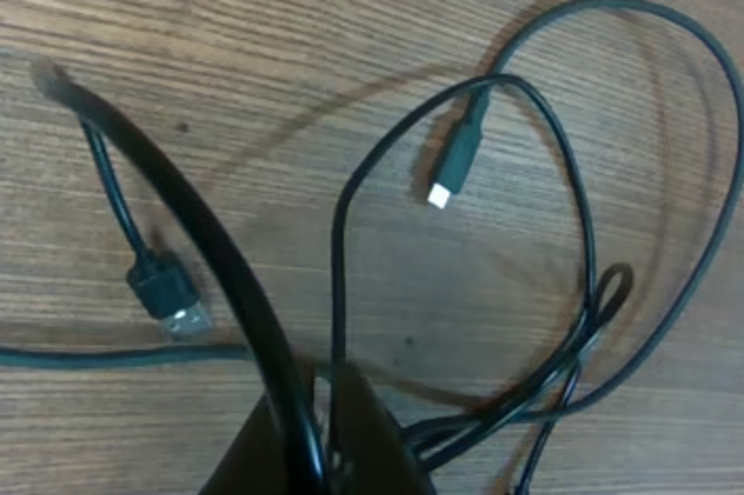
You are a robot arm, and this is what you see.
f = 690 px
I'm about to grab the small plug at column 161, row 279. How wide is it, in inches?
It measures about 0.6 inches.
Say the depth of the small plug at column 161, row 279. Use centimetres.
Roughly 18.7 centimetres from the viewpoint.
